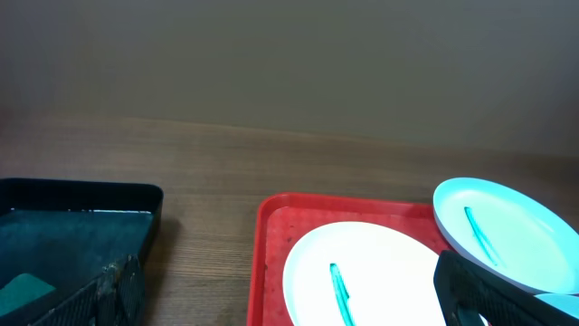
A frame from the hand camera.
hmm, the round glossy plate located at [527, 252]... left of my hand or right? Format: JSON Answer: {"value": "right"}
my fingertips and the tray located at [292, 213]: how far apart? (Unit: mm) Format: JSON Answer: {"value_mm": 289}
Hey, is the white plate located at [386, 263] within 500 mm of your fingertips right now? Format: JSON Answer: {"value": true}
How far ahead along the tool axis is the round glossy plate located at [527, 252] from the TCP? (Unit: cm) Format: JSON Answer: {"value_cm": 21.1}
